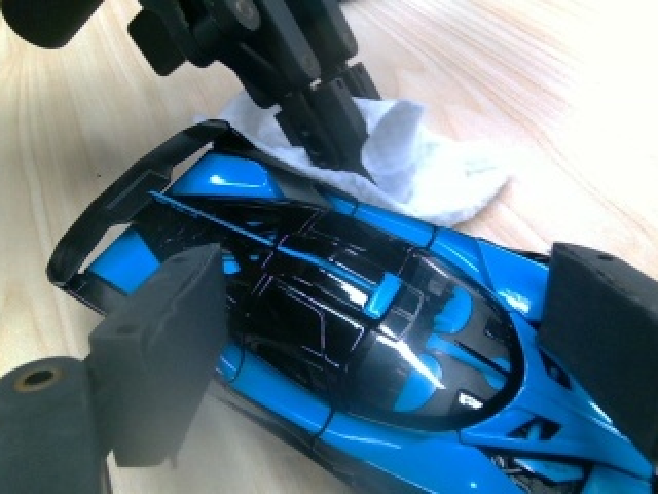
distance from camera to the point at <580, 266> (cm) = 7.7
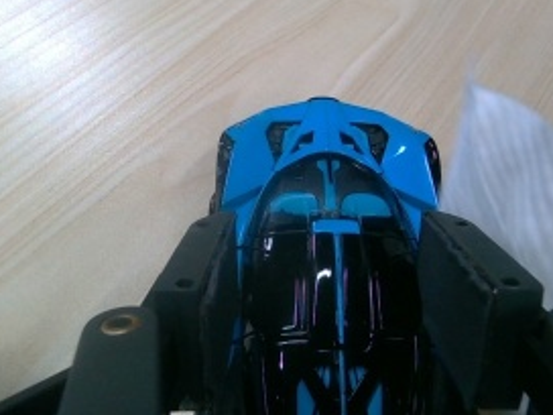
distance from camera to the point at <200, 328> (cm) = 6.9
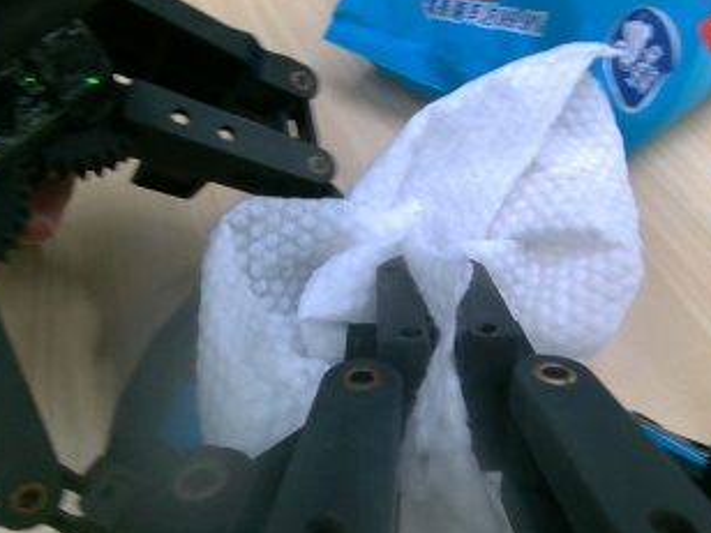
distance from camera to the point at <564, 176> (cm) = 9.9
